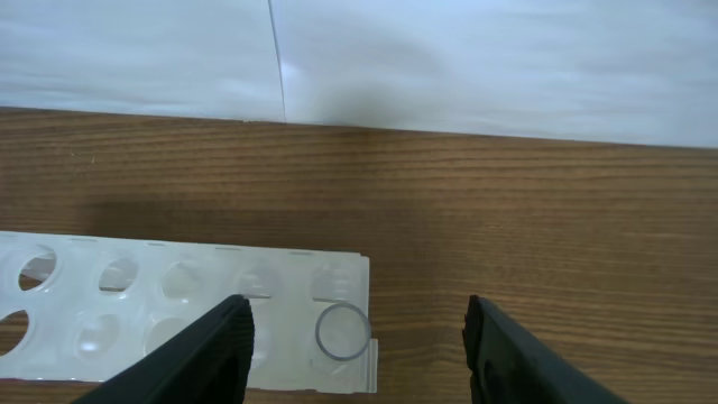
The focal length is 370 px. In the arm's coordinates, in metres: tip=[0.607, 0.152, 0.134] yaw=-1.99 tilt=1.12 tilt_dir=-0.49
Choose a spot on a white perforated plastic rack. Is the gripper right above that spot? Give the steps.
White perforated plastic rack: pixel (126, 290)
Spot straight below the gripper: (351, 346)
Offset right in the image ≈ -0.091 m
Offset up in the image ≈ 0.016 m
Image right, in the arm's axes = (cos(yaw), sin(yaw)) = (cos(-1.99), sin(-1.99)) = (-0.407, -0.913)
Image up, in the arm's axes = (-sin(yaw), cos(yaw)) = (0.913, -0.407)
Move = offset right · image right + offset up · image up = -0.091 · (-0.407, -0.913) + 0.016 · (0.913, -0.407) = (0.052, 0.077) m
Target = tip + move = (0.607, 0.152) + (0.052, 0.077) = (0.659, 0.229) m
Length of the move = √(0.052² + 0.077²) = 0.093 m
Lined up (within 0.02 m)? 0.093 ≥ 0.02, so no
